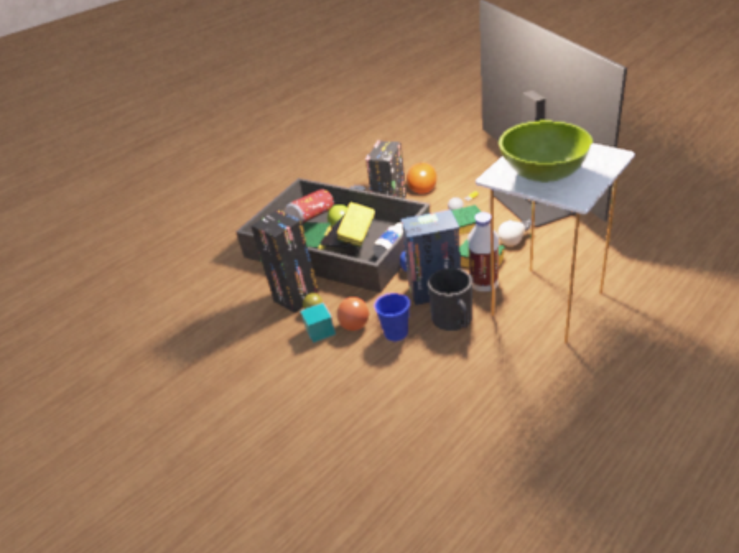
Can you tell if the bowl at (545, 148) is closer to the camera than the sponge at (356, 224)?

Yes.

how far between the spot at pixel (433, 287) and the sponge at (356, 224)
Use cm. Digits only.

26

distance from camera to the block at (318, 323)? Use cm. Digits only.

130

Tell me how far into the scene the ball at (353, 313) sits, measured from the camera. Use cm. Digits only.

129

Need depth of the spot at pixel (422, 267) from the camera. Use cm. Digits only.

131

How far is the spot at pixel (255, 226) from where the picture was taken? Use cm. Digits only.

132

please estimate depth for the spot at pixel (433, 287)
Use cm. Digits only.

131

